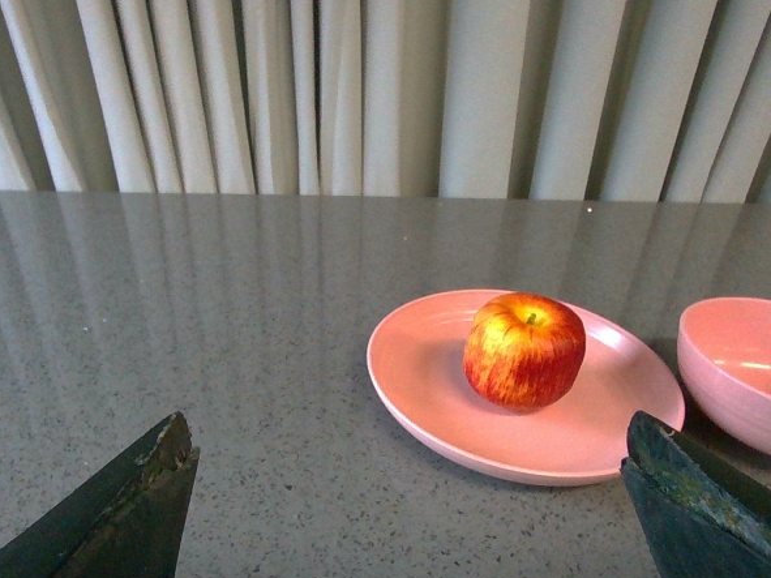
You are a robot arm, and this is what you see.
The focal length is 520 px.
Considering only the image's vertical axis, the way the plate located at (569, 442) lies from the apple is down.
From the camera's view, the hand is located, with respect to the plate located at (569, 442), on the left.
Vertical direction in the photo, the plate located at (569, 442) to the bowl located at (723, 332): up.
